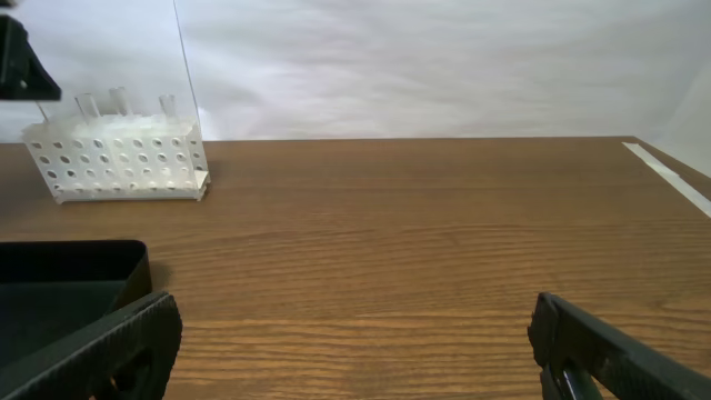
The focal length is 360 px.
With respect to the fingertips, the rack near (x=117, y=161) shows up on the left side of the frame.
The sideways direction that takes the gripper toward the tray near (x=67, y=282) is left.
